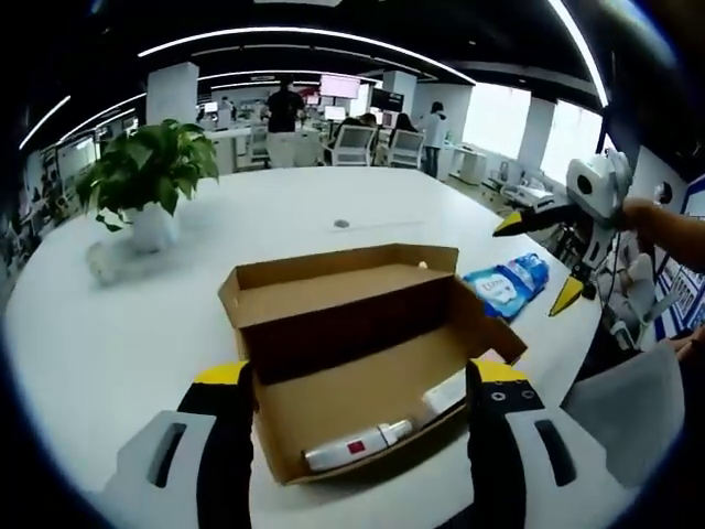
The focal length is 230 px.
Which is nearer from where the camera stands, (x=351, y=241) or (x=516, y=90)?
(x=351, y=241)

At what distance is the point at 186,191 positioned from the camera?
1.173 ft

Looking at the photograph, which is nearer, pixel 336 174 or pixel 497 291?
pixel 497 291

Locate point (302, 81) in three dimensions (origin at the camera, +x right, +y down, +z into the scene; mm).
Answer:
(-1631, -5058, 4913)

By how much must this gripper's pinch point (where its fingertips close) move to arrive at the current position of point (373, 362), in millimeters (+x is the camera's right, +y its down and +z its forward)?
(20, 80, 160)

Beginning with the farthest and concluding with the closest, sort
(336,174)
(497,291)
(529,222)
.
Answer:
(336,174) → (497,291) → (529,222)

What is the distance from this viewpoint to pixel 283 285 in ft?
1.115

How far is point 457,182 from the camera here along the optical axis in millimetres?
4223

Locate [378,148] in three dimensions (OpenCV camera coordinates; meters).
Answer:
(0.264, -1.699, 3.186)

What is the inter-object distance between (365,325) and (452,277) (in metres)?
0.142

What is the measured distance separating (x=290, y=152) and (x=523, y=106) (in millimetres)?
4862

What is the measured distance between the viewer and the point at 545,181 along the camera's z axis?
3.245 metres

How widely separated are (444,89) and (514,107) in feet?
7.230

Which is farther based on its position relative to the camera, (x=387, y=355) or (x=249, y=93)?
(x=249, y=93)

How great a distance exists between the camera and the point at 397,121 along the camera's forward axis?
2.937 meters

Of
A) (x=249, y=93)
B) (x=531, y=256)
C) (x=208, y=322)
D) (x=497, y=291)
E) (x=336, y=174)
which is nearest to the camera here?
(x=208, y=322)

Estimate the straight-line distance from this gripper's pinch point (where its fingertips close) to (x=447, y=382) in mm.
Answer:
142

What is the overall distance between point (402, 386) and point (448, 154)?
4.413 metres

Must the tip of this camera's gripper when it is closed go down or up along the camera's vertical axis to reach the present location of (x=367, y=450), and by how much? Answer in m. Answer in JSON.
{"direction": "down", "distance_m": 0.129}

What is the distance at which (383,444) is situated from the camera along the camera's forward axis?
0.574 ft

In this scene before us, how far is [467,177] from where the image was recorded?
167.79 inches

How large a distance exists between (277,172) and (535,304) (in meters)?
1.020

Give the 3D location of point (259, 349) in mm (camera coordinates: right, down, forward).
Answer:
(-108, 94, 220)

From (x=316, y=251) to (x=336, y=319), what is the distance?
0.796ft

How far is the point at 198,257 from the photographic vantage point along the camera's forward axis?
15.86 inches

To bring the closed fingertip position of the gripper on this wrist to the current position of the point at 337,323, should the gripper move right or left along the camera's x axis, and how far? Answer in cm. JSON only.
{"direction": "left", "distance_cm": 2.3}

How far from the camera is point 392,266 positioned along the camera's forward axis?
425mm
